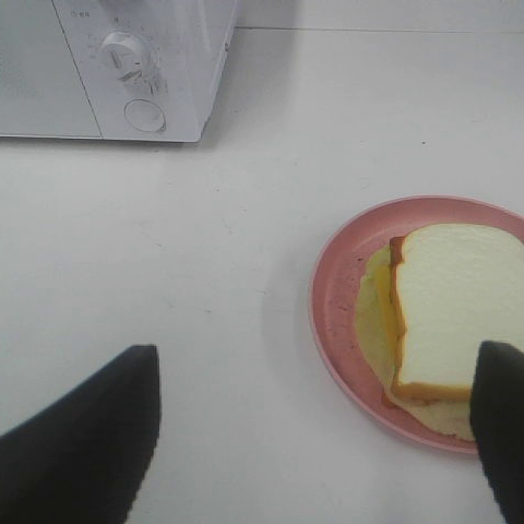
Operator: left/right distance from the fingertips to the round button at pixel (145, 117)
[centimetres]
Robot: 14.7 centimetres left or so.
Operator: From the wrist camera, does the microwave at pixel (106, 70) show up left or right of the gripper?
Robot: For the microwave at pixel (106, 70), it's left.
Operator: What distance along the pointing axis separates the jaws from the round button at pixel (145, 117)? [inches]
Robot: Close to 16.1 inches.
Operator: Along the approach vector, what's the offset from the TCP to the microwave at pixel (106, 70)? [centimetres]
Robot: Around 36.7 centimetres forward.
